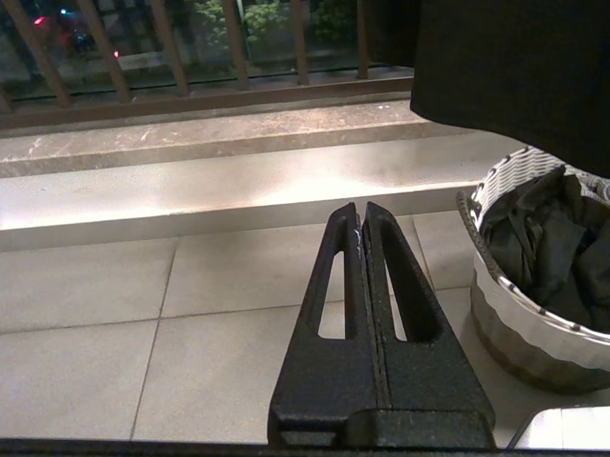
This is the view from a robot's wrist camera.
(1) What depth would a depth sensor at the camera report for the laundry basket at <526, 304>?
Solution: The depth is 18.8 inches.
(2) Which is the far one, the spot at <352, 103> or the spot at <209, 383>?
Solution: That would be the spot at <352, 103>.
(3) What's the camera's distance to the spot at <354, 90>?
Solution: It's about 34.4 inches away.
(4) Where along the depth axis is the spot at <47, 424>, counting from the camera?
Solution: Close to 28.5 inches.
